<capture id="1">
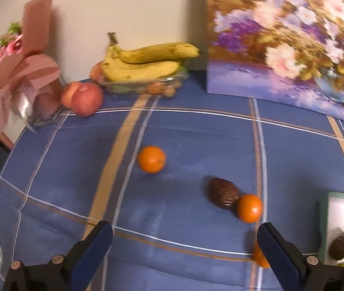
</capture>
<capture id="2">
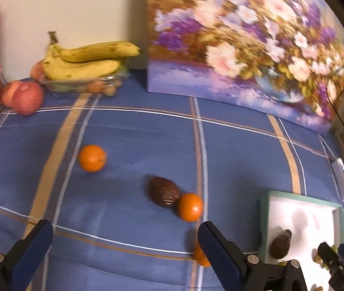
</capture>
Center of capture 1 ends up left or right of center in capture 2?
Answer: left
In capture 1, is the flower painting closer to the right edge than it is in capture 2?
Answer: yes
